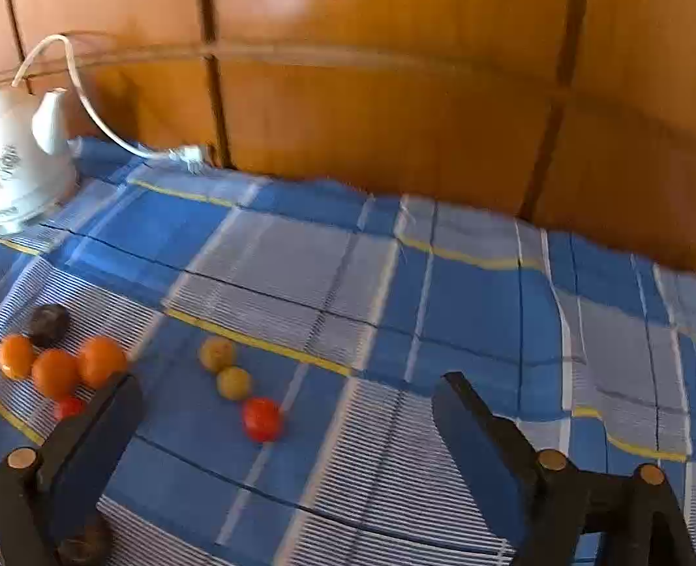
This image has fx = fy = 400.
Input: So how far is the spot at (146,374) from the spot at (594,443)?
(A) 0.348m
(B) 1.174m
(C) 0.639m
Output: A
Input: What is the distance between the camera and the spot at (594,443)?
(A) 0.164m
(B) 0.242m
Output: B
Input: If I'm looking through this camera, how far away is the spot at (17,247)?
(A) 0.352m
(B) 0.669m
(C) 1.272m
(D) 2.420m
Output: A
